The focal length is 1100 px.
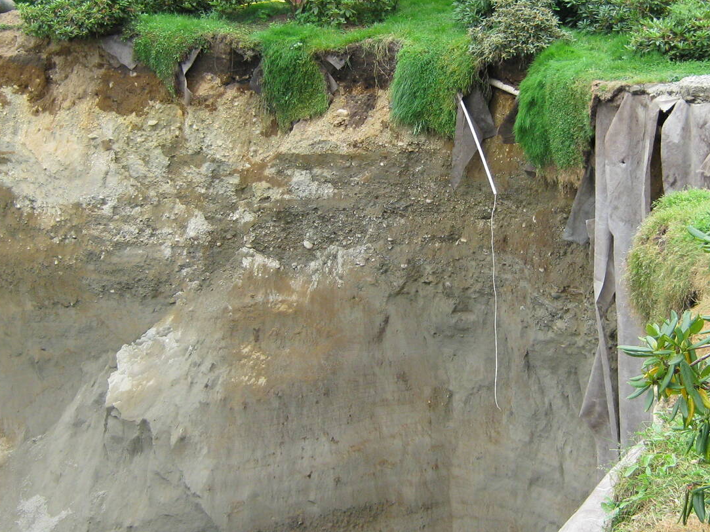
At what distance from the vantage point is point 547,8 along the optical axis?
12.2m

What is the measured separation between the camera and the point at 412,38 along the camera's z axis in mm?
12853

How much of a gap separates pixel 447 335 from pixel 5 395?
590 cm

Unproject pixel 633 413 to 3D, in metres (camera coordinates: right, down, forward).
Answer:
(2.38, 1.25, 9.31)

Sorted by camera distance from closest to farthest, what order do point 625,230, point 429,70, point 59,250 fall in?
1. point 625,230
2. point 429,70
3. point 59,250

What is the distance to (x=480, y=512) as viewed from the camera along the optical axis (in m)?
13.1

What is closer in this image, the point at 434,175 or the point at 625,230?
the point at 625,230

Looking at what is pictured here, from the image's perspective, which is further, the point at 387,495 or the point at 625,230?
the point at 387,495

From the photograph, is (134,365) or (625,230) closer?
(625,230)

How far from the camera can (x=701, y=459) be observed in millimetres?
4216

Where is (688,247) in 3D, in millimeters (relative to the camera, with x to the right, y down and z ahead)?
(2231, -125, 7241)

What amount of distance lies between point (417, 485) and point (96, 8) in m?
7.17

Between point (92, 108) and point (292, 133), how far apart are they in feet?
9.33

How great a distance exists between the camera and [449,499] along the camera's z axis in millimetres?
13393

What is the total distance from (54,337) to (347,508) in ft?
14.6

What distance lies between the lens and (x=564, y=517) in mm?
12345

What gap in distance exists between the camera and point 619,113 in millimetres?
10100

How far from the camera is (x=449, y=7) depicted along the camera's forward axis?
1454 centimetres

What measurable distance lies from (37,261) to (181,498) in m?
3.70

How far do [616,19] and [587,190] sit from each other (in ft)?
8.56

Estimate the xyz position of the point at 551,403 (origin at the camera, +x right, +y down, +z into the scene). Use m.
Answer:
(2.24, 1.56, 12.45)

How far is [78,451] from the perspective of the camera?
13.8 metres

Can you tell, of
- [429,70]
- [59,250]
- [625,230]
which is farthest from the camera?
[59,250]
